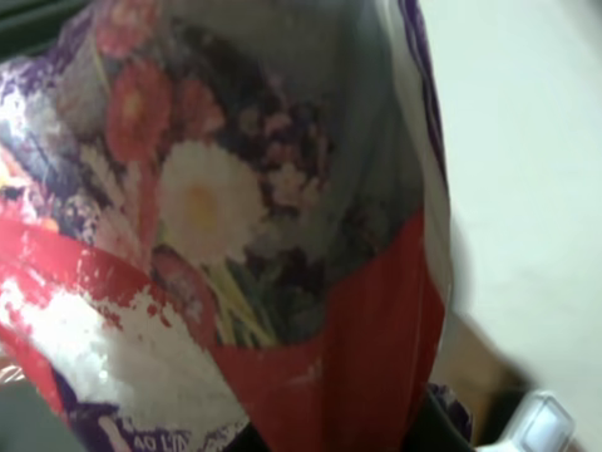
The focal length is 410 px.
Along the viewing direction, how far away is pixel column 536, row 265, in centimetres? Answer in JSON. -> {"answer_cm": 50.3}
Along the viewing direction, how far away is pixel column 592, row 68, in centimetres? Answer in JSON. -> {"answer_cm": 34.4}
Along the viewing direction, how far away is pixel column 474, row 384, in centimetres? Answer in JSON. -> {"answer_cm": 62.7}
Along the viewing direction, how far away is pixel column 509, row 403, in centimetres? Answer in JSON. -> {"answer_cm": 58.1}
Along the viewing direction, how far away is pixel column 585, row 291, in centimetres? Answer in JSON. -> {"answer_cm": 48.2}
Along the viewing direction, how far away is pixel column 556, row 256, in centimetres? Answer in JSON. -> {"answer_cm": 47.8}
